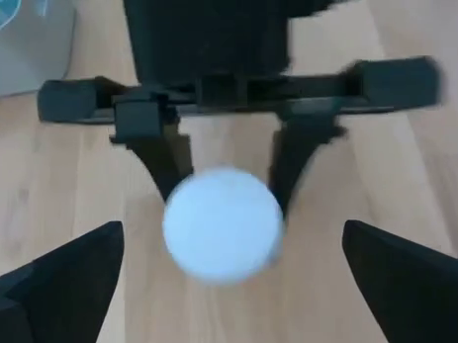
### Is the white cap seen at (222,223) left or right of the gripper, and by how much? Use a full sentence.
Laterally, the white cap seen at (222,223) lies away from the gripper tips by 4 mm left.

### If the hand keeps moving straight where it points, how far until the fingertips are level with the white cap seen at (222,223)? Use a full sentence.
The along-axis distance from the fingertips to the white cap seen at (222,223) works out to 12 mm.

